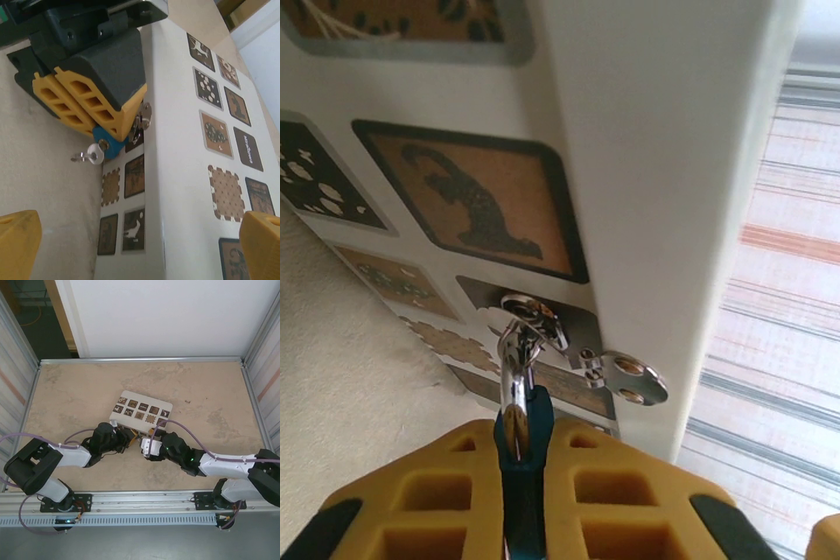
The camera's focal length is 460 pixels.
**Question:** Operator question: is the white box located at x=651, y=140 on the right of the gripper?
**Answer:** Yep

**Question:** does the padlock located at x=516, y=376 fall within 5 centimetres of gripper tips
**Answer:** Yep

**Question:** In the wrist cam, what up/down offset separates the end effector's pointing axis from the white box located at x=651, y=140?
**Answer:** Looks like 6.5 centimetres up.

